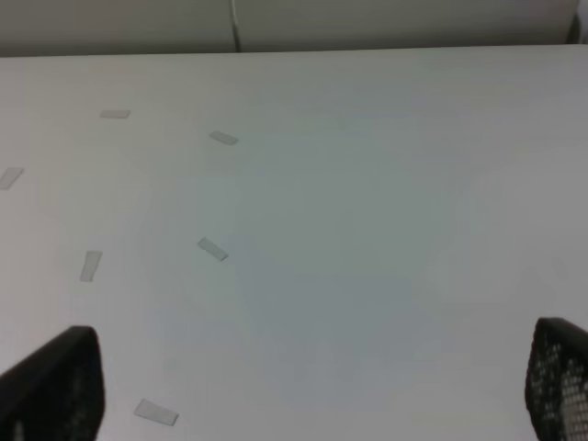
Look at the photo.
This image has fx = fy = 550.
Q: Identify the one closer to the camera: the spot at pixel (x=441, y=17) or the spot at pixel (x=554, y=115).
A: The spot at pixel (x=554, y=115) is closest.
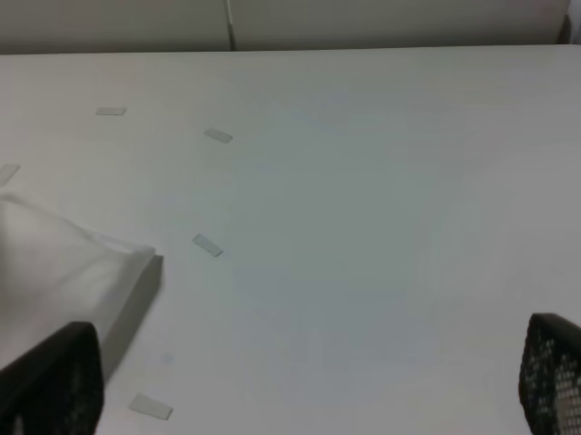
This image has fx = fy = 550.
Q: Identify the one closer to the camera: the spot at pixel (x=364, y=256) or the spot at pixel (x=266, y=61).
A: The spot at pixel (x=364, y=256) is closest.
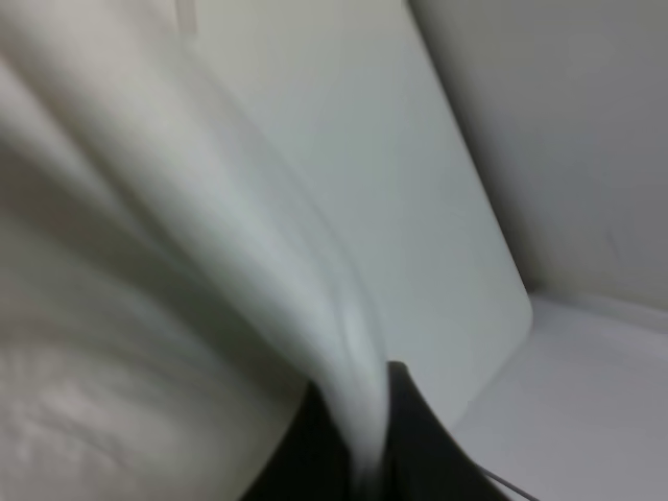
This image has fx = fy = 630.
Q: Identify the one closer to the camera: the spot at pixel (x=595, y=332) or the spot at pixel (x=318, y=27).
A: The spot at pixel (x=318, y=27) is closest.
